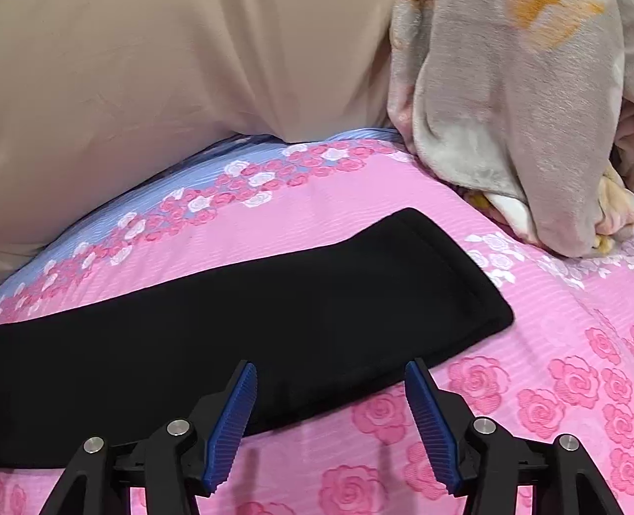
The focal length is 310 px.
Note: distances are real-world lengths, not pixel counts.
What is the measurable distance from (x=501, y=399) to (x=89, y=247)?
20.63 inches

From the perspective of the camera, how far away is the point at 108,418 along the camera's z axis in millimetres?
146

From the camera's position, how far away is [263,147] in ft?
1.669

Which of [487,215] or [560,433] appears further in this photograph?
[487,215]

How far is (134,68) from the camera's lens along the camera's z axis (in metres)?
0.322

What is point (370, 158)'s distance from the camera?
0.402 m

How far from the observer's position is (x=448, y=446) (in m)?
0.064

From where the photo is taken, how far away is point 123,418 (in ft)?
0.480

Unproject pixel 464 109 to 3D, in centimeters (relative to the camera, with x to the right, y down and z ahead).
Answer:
(17.3, -18.3, 30.9)

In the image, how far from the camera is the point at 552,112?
0.712 ft

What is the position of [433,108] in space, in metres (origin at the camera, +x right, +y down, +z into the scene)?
(0.142, -0.190, 0.335)

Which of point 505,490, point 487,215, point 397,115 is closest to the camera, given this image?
point 505,490

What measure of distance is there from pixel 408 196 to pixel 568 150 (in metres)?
0.185

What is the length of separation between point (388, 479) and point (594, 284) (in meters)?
0.312

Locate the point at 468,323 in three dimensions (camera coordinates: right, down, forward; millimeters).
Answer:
(92, 38, 167)

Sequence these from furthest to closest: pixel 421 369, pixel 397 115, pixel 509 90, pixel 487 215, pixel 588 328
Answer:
1. pixel 397 115
2. pixel 487 215
3. pixel 509 90
4. pixel 588 328
5. pixel 421 369

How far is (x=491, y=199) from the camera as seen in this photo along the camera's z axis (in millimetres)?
309

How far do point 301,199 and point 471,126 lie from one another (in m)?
0.223

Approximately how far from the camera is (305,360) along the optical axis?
0.167m

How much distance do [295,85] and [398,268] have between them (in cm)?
36.5

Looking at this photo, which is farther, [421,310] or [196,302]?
[196,302]

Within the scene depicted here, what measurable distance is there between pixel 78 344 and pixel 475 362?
303mm

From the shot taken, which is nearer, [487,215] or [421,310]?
[421,310]
